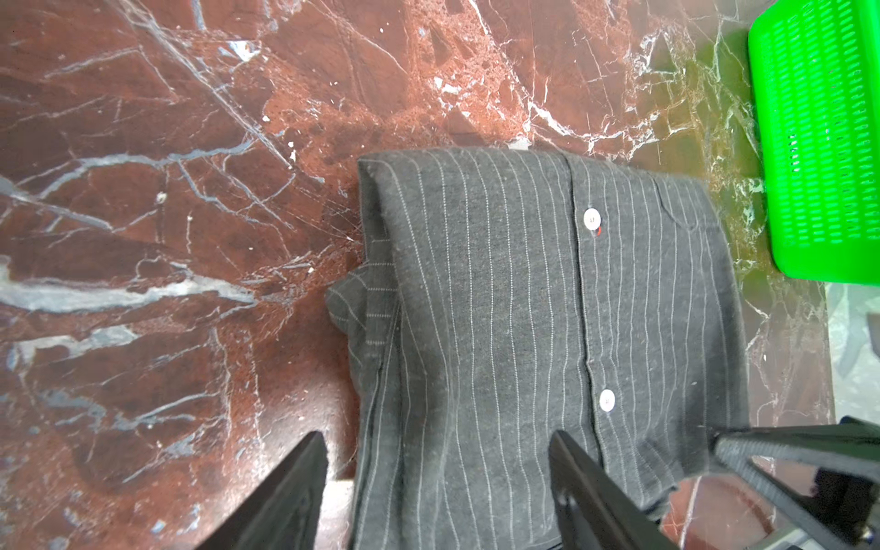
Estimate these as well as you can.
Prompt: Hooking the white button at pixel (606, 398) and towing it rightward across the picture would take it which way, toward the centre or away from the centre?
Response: away from the centre

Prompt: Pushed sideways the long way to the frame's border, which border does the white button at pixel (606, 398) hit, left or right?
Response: left

